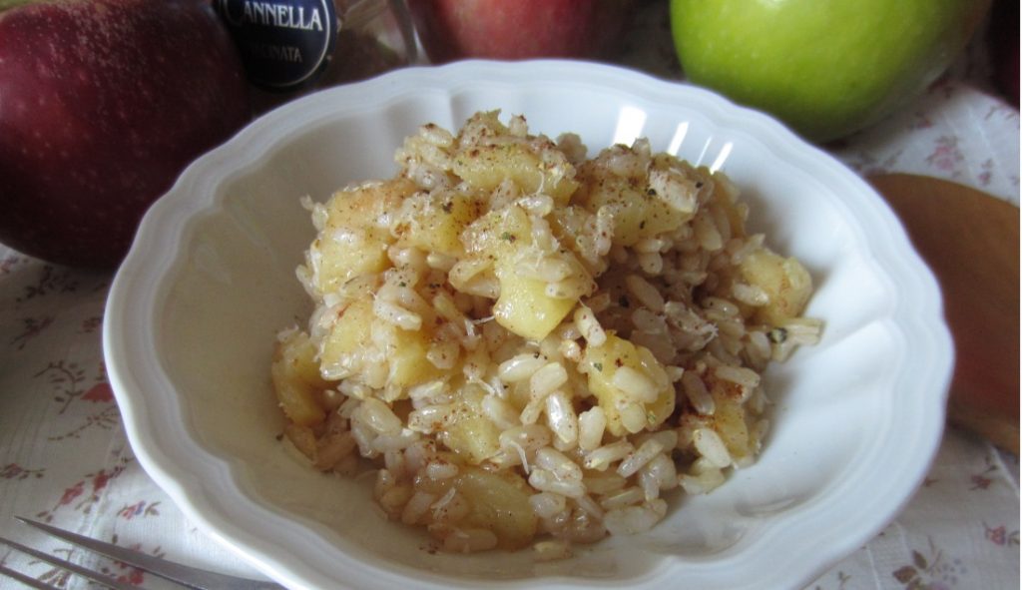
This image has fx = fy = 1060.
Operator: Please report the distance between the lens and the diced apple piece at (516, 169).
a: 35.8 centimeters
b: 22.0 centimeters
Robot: b
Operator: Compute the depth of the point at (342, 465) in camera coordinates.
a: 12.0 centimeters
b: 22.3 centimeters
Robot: b
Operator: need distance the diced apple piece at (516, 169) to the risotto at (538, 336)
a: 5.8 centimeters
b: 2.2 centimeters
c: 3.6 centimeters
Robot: c
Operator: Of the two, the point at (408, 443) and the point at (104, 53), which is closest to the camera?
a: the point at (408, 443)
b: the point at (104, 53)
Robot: a
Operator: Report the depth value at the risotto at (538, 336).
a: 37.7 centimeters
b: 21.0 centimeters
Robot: b
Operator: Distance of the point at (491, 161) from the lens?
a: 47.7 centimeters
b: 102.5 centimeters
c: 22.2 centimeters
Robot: c
